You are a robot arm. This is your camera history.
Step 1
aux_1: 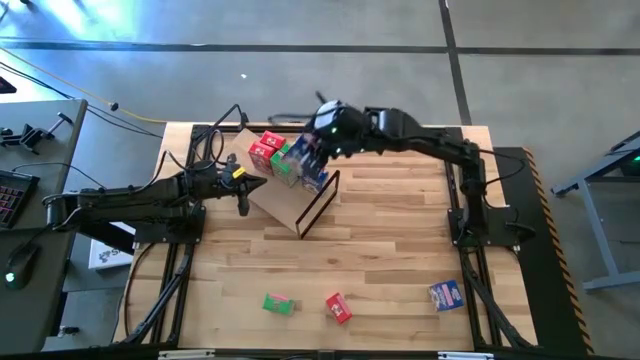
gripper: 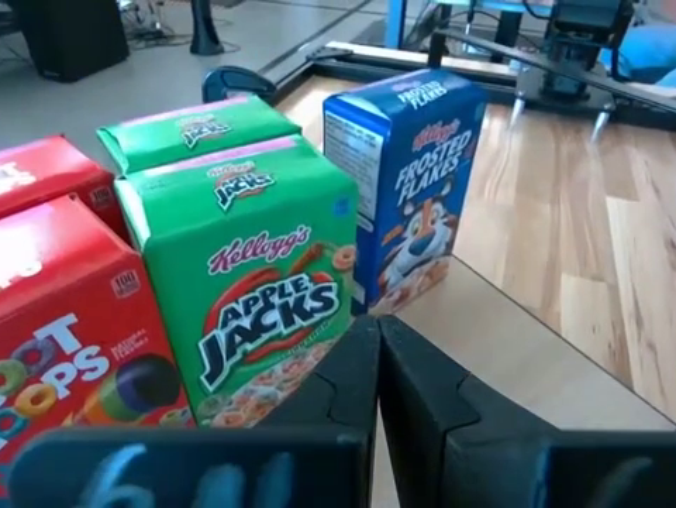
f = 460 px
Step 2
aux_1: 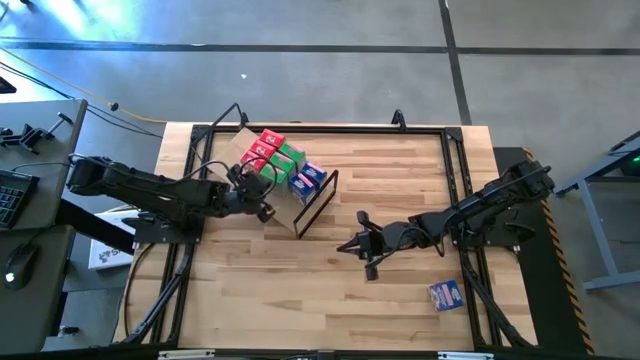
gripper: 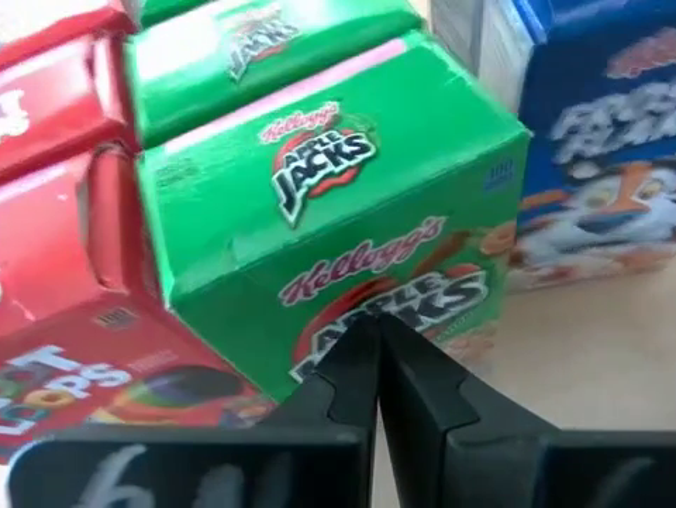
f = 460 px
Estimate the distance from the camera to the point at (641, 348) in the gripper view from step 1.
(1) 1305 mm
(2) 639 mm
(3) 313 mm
(3) 313 mm
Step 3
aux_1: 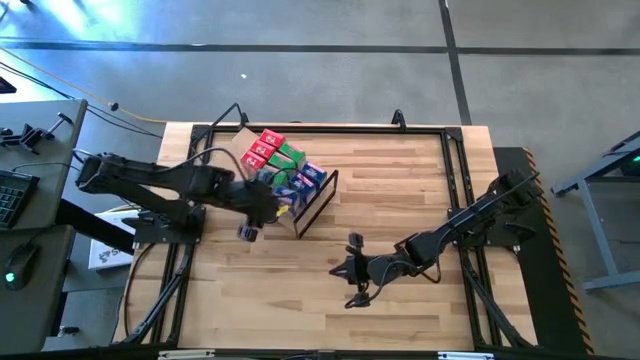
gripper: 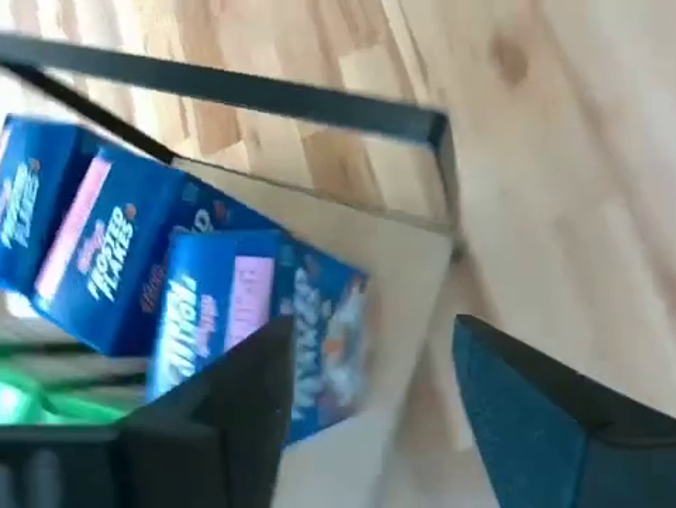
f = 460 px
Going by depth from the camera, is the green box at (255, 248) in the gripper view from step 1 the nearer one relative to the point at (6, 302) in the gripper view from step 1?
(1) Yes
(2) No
(2) No
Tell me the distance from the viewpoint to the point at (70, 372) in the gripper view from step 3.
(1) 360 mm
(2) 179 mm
(2) 179 mm
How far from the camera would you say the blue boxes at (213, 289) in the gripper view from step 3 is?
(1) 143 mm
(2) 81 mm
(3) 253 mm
(1) 143 mm
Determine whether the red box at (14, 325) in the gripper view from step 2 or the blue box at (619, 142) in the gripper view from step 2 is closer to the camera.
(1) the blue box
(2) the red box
(2) the red box
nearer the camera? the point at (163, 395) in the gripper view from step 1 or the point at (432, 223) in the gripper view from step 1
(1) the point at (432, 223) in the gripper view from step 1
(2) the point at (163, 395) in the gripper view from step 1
(2) the point at (163, 395) in the gripper view from step 1
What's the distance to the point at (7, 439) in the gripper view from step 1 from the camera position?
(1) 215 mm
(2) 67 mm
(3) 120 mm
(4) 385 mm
(3) 120 mm
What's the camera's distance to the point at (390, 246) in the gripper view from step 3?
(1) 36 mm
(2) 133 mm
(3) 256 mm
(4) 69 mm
(3) 256 mm
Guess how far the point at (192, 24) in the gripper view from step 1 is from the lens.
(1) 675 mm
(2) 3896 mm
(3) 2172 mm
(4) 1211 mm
(2) 3896 mm
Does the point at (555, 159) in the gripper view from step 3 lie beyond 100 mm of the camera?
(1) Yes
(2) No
(1) Yes
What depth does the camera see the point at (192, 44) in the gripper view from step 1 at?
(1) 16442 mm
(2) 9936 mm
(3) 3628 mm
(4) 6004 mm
(3) 3628 mm
